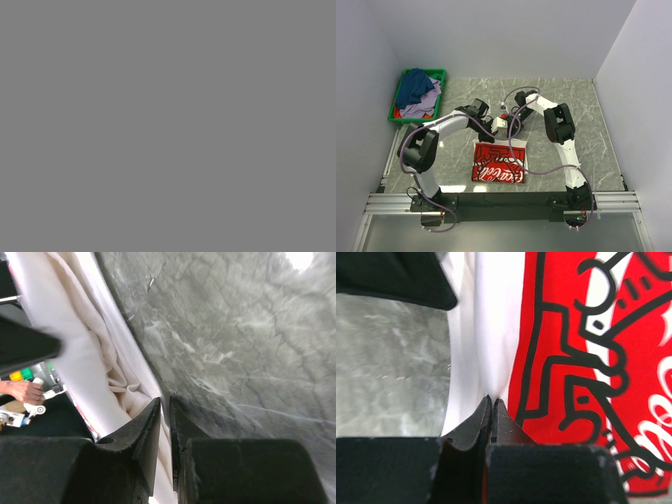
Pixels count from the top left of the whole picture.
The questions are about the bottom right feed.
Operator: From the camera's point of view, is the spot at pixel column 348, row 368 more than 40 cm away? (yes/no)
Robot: no
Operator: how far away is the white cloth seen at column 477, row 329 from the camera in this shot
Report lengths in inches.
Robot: 6.6
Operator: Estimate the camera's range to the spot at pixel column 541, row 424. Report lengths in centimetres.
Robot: 19.3
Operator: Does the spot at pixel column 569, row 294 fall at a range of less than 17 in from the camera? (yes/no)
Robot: yes
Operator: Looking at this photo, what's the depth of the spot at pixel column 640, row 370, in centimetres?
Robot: 18.7
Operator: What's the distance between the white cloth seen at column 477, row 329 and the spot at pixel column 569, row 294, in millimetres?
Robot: 83
